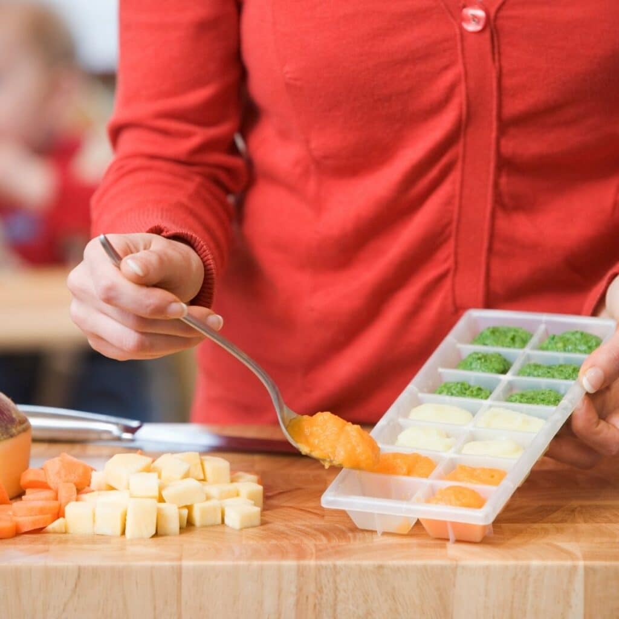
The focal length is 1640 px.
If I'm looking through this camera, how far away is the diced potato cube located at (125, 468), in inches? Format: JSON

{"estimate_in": 40.4}

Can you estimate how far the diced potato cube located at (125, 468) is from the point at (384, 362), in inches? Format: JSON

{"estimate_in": 9.8}

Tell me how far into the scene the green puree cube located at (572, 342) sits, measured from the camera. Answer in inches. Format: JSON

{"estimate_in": 43.7}

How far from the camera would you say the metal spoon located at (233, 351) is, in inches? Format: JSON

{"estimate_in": 40.3}

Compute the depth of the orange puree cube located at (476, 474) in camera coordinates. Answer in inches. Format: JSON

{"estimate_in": 38.2}

